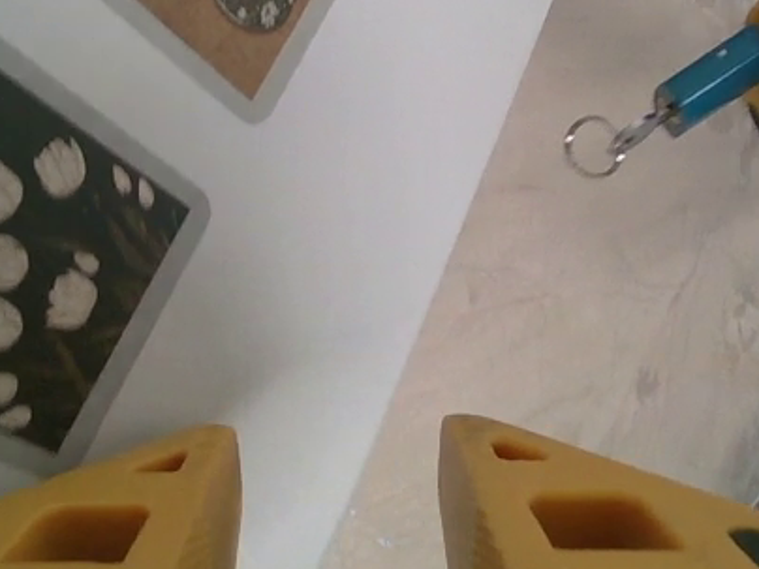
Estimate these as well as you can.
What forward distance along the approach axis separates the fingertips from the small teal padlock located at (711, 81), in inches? 3.7 inches
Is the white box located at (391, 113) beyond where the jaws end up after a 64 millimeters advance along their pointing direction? No
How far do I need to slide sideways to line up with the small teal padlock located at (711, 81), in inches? Right by 3.5 inches
